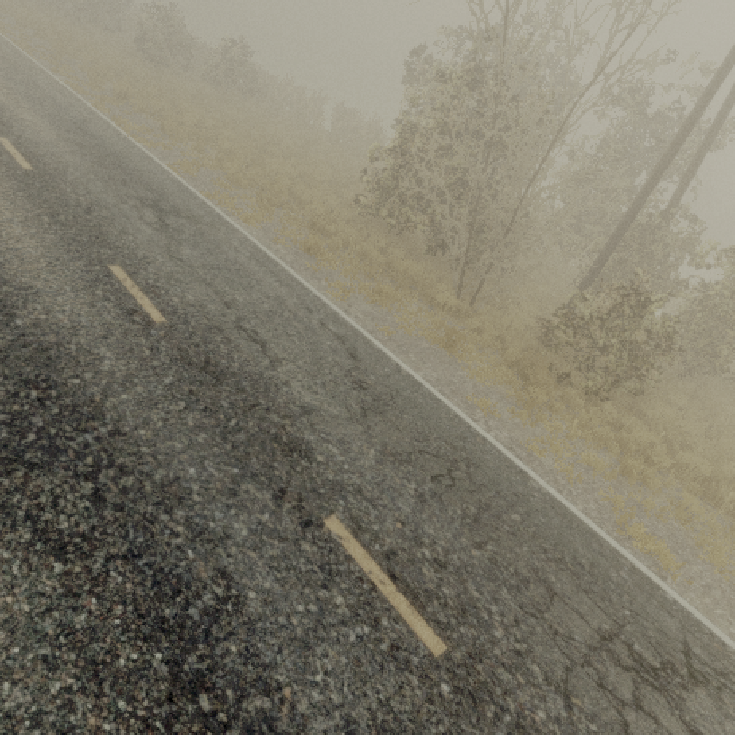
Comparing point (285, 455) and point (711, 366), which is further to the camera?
point (711, 366)

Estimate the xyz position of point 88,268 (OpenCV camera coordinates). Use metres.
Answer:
(-4.43, -1.57, 8.24)

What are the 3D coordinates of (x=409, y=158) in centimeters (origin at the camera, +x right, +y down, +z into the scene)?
(120, -582, 1439)

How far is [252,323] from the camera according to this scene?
851 cm

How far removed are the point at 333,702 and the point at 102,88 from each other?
869 inches

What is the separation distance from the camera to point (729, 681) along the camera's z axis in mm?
5602

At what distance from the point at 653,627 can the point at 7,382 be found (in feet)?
26.2

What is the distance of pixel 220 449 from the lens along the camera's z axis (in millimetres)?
5921

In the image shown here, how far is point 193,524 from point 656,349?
9837 mm

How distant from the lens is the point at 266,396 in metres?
7.01

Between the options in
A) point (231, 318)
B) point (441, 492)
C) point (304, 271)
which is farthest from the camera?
point (304, 271)

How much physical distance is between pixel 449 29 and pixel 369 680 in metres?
19.9

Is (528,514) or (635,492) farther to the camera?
(635,492)

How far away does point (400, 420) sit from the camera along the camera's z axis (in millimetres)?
7668

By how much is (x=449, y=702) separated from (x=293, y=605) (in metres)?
1.60

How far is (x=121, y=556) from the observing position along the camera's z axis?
14.8 feet

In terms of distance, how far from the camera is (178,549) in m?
4.73

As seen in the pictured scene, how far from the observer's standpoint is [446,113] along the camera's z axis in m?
13.1

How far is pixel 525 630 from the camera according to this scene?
5.20m

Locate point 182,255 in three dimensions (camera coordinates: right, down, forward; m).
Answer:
(-3.48, -2.10, 9.74)

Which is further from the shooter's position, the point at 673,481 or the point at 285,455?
the point at 673,481

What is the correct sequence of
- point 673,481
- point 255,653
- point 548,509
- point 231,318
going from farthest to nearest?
point 673,481
point 231,318
point 548,509
point 255,653

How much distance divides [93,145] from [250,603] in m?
13.0
